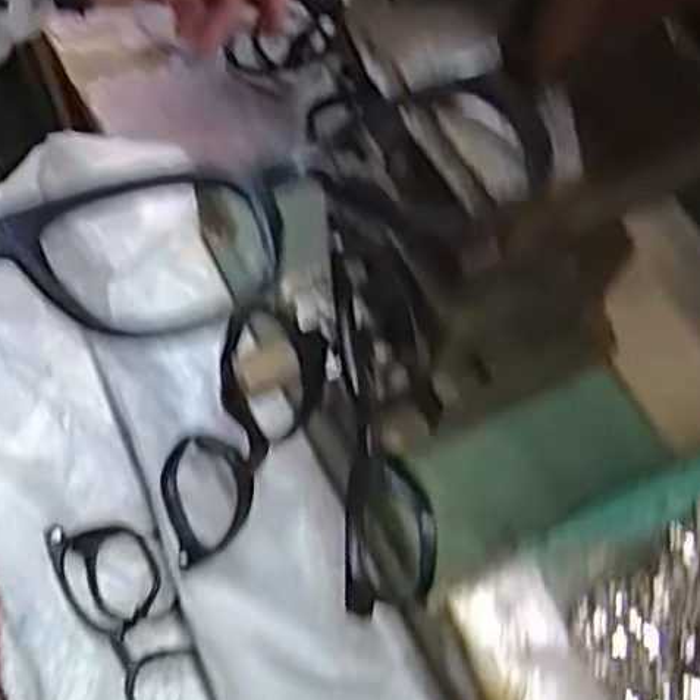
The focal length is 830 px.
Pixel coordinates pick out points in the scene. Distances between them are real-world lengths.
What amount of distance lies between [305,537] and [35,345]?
20.5 centimetres

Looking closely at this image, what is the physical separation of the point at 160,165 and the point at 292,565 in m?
0.209

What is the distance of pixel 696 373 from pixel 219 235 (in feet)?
0.693

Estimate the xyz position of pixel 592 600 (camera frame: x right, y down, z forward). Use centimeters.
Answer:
(7.9, 8.2, 27.5)

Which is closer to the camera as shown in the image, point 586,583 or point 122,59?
point 586,583

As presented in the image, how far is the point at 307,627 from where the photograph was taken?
0.339 m

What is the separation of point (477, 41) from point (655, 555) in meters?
0.175

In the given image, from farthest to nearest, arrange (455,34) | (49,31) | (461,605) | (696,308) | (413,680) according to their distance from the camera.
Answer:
(49,31) → (696,308) → (413,680) → (461,605) → (455,34)

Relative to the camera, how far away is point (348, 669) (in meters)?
0.331

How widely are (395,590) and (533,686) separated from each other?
0.263ft

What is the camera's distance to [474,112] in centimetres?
21.2

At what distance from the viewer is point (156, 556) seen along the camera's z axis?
424 millimetres

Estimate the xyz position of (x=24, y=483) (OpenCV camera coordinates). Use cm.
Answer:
(-17.0, 7.0, 42.1)

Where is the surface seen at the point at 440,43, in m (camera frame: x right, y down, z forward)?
(0.024, -0.081, 0.224)

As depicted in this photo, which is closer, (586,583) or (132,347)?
(586,583)

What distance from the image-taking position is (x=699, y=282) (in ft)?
1.163

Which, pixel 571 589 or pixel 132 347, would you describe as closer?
pixel 571 589

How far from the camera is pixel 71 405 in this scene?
0.433m

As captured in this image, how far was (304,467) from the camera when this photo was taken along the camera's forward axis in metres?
0.352

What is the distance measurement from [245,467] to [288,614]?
0.066 m

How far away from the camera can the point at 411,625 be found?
1.057 feet

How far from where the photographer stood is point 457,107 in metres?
0.214

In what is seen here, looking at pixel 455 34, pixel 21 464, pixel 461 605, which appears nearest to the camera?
pixel 455 34
